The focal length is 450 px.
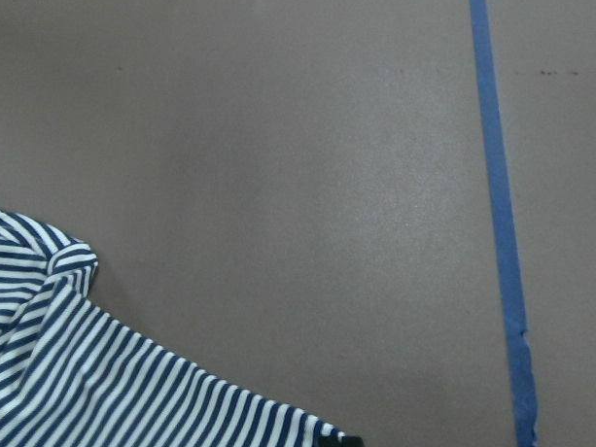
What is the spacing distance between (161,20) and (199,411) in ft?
0.775

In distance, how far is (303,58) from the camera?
26.8cm

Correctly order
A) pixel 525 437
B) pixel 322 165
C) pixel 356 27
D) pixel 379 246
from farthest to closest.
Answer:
pixel 356 27
pixel 322 165
pixel 379 246
pixel 525 437

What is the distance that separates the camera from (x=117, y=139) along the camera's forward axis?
9.92 inches

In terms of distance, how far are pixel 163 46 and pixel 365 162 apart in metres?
0.148

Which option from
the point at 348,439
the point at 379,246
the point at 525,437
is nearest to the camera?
the point at 348,439

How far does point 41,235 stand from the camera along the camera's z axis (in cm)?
22.1

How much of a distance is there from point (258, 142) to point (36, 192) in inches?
4.77

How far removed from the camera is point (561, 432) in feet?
0.593

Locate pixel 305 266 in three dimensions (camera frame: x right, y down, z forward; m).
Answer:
(0.004, 0.021, 0.216)

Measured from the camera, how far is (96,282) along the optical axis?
8.59 inches

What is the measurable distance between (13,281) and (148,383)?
0.291 feet

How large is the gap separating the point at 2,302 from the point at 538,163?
0.883 feet

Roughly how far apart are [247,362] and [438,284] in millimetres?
94

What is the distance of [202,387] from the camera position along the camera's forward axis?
0.597 ft

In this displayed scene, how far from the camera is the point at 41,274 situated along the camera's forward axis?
0.213 metres

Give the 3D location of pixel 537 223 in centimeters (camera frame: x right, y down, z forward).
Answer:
(11.6, 0.0, 21.8)

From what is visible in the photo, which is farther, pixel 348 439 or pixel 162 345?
pixel 162 345

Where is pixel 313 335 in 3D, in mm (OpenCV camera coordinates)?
(7, 50, 202)

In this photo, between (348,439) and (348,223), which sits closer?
(348,439)

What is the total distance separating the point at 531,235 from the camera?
216mm

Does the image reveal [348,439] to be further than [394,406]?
No

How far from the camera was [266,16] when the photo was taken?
284 mm
